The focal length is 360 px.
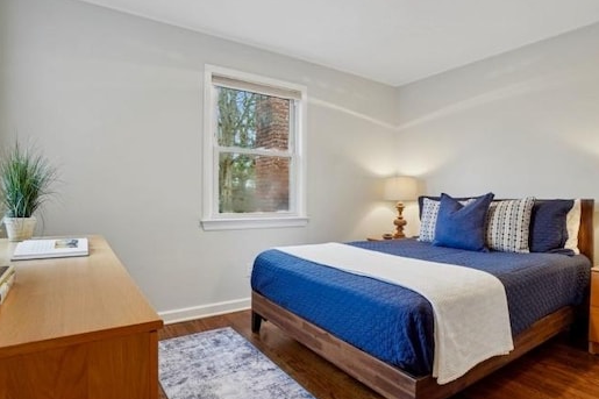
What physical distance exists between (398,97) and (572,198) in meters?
2.25

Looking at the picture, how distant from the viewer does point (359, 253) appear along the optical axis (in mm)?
2532

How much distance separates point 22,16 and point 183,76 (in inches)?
41.0

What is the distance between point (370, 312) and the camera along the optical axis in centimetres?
163

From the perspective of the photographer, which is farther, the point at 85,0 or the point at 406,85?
the point at 406,85

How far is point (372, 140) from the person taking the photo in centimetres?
419

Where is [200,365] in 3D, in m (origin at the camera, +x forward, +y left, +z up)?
(2.24, 0.60, -1.01)

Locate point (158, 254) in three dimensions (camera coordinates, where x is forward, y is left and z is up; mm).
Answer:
(2935, 1111, -433)

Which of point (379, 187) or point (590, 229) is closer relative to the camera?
point (590, 229)

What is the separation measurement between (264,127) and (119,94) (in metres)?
1.26

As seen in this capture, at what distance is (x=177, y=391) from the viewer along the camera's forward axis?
1958 mm

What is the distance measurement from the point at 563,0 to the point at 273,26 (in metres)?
2.10

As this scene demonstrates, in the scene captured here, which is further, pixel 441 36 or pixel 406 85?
pixel 406 85

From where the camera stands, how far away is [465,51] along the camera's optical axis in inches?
131

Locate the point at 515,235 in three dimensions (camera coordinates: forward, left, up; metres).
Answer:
(2.67, -1.64, -0.27)

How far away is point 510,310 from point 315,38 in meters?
2.55

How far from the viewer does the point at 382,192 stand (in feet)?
14.0

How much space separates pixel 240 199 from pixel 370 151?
1.67 meters

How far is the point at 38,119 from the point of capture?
2.52 metres

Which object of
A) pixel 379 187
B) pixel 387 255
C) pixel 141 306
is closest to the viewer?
pixel 141 306

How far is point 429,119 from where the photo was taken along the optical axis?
13.2 feet

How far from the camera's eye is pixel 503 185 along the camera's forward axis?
3327 mm

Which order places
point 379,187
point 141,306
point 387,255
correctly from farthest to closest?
point 379,187 > point 387,255 > point 141,306
